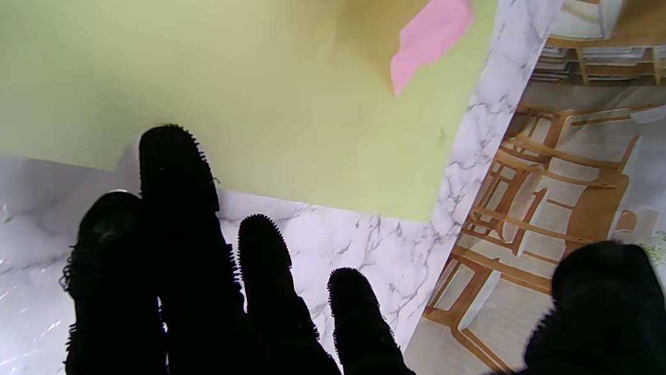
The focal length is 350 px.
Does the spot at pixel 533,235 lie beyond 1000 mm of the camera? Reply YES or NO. NO
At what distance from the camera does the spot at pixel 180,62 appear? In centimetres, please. 14.8
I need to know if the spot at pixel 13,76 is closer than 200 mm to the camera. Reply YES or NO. YES
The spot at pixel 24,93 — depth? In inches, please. 4.4
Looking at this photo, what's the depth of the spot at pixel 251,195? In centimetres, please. 19.6
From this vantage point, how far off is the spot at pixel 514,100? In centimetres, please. 48.5
